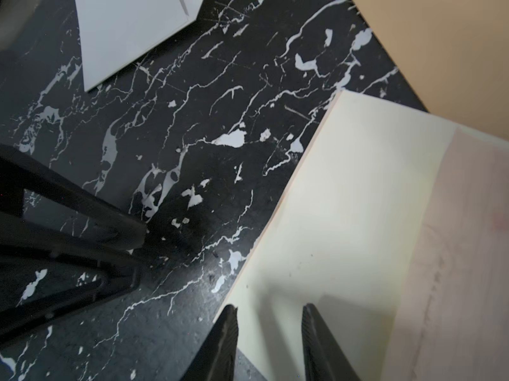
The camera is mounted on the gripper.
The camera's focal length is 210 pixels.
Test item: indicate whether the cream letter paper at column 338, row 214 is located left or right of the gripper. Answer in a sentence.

With respect to the fingers, the cream letter paper at column 338, row 214 is located on the right.

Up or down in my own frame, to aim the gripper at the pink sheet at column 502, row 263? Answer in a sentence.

To aim directly at the pink sheet at column 502, row 263, the end effector must shift, in its own frame, up.

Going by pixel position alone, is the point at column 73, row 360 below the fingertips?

Yes.

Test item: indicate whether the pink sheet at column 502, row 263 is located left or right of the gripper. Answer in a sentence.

With respect to the fingers, the pink sheet at column 502, row 263 is located on the right.

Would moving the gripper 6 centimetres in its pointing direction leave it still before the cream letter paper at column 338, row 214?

No

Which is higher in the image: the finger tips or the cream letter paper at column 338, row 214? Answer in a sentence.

The cream letter paper at column 338, row 214 is higher in the image.

